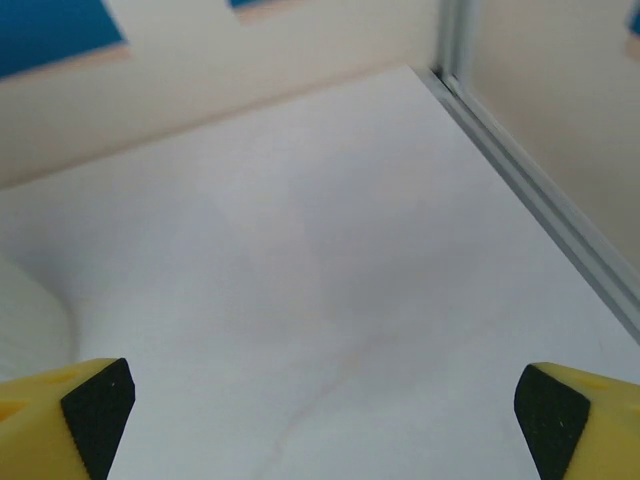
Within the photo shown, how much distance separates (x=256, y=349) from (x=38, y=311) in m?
0.17

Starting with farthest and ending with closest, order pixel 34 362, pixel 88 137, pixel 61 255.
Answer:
pixel 88 137 > pixel 61 255 > pixel 34 362

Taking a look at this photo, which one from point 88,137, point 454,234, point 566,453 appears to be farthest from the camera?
point 88,137

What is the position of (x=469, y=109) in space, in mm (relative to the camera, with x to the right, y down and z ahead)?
(193, -166, 497)

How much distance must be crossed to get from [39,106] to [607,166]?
0.62m

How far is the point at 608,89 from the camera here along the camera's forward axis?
1.084 ft

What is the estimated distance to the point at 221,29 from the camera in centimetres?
45.8

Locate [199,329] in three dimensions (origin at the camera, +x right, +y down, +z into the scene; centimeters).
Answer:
(-10.6, 8.0, 35.1)

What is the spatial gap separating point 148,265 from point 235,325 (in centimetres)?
12.7

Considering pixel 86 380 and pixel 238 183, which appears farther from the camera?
pixel 238 183

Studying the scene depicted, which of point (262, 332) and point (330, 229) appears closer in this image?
point (262, 332)

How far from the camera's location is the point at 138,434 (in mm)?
304

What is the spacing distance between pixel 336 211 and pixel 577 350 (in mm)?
238

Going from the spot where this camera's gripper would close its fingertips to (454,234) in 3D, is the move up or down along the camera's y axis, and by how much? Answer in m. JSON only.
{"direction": "up", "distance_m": 0.039}

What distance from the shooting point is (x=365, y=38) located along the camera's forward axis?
50.9cm

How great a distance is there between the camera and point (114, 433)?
0.290 feet

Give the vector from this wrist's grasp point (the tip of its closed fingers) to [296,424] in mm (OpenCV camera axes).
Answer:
(-17, 103, 197)

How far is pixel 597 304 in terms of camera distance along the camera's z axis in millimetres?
305

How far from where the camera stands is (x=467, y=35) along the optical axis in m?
0.50

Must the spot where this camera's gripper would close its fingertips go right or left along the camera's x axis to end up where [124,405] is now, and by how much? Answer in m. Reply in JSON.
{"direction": "left", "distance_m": 0.047}

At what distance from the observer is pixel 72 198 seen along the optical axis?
0.49 m

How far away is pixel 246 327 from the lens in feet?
1.13

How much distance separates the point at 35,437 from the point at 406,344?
0.28 m

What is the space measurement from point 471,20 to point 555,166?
0.700 feet

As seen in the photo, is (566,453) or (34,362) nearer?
(566,453)

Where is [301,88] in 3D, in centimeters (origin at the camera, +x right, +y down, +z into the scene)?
(-2.3, -20.8, 53.9)

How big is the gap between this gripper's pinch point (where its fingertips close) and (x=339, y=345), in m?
0.23
